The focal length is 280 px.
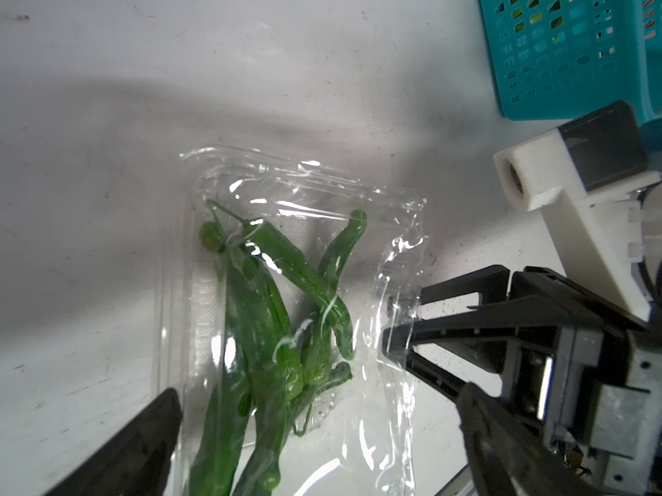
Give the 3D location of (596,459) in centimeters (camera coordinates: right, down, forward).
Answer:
(10.8, 8.1, 12.1)

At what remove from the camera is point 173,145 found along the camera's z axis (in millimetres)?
138

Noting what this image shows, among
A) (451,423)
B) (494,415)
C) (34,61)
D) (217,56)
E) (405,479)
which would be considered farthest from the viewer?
(451,423)

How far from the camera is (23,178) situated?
11.0cm

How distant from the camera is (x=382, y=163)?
0.211 m

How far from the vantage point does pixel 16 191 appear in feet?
0.357

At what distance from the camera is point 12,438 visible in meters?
0.114

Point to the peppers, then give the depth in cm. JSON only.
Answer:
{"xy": [264, 309], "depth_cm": 14.5}

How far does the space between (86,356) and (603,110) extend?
25.3cm

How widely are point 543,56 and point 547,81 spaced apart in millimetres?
18

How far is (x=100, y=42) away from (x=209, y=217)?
8.7 cm

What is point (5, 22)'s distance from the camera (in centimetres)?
10.4

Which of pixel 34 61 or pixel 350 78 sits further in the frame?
pixel 350 78

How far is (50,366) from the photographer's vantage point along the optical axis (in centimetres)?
11.9

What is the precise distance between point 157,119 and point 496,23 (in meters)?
0.293

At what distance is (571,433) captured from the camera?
0.421 feet

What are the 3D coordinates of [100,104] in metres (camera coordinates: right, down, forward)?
(-0.107, -0.062, 0.122)
